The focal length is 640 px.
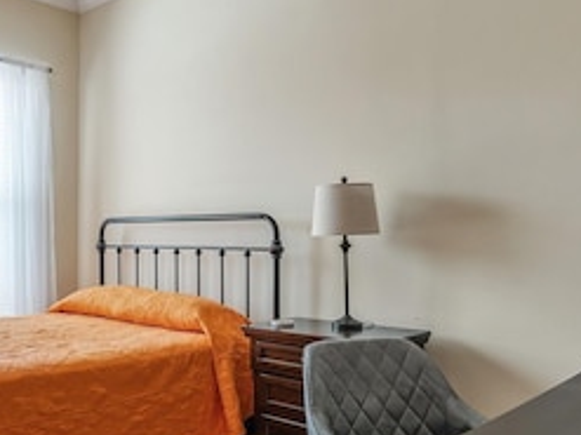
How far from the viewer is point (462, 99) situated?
291 centimetres

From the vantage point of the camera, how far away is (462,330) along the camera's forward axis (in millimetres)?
2851

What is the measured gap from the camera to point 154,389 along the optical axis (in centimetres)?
266

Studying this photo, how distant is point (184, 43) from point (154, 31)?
324 mm

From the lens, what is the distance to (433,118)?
2.98 metres

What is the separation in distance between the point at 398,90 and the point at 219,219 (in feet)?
4.15

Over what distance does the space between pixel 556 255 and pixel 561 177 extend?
0.98ft

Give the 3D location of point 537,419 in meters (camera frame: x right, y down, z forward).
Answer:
(0.52, 0.44, 1.47)

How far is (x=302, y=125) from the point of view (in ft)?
11.3

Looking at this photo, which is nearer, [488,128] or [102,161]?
[488,128]

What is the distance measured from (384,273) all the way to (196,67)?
176cm

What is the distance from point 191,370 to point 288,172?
1197 mm

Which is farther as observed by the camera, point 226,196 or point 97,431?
point 226,196

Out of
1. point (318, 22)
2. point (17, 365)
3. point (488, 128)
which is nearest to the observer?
point (17, 365)

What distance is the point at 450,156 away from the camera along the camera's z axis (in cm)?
293

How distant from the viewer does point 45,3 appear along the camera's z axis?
4432 mm

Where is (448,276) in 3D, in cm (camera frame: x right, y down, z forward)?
(66, 26, 290)

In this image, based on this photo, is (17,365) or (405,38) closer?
(17,365)

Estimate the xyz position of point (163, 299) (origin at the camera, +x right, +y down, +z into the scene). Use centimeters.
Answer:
(-69, 44, 332)

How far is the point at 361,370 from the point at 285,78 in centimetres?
192

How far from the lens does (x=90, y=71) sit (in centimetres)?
457

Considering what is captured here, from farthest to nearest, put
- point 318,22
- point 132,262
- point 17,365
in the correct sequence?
point 132,262, point 318,22, point 17,365

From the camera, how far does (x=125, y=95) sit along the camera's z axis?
434 centimetres
